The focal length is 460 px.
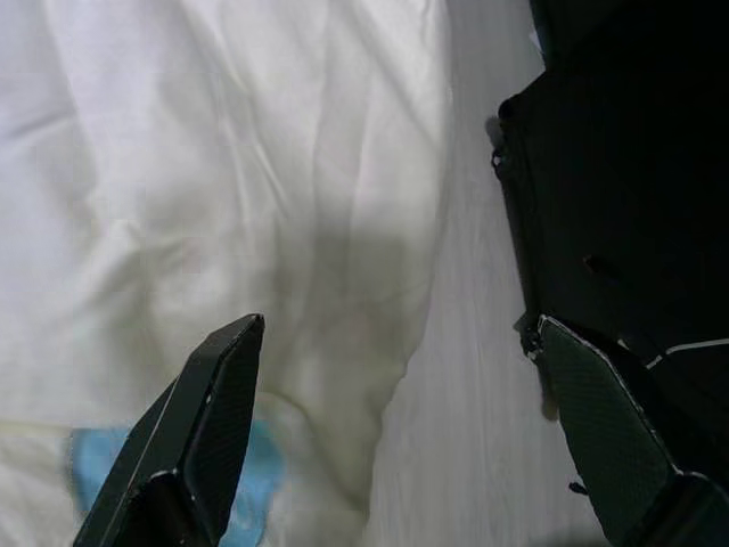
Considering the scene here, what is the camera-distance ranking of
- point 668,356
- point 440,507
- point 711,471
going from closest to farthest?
1. point 711,471
2. point 668,356
3. point 440,507

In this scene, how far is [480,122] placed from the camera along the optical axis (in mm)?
816

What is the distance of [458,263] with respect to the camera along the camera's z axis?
761 millimetres

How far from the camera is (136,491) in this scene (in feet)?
0.205

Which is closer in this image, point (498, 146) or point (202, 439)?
point (202, 439)

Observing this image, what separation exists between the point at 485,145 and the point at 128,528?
0.826 meters

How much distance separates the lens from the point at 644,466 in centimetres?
7.1

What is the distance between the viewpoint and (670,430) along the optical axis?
0.229 ft

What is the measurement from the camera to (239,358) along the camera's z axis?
9.2cm

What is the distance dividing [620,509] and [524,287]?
0.733 m

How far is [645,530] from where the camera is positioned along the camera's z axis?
7.2 cm

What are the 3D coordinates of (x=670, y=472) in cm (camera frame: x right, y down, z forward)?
(4.3, 3.0, 6.5)

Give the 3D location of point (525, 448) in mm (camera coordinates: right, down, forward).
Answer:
(258, 299, 744)

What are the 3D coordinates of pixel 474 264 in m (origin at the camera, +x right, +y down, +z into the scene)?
(0.181, 0.003, 0.770)

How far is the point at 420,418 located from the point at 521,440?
0.187m

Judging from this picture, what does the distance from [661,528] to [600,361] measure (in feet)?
0.088

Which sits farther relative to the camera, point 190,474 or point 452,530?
point 452,530

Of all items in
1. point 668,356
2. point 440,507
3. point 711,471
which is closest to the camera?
point 711,471

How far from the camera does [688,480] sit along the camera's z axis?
0.064 metres

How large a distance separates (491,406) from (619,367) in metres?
0.700

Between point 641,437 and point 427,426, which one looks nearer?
point 641,437

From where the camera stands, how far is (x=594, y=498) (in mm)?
87

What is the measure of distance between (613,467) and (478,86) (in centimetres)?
83.9
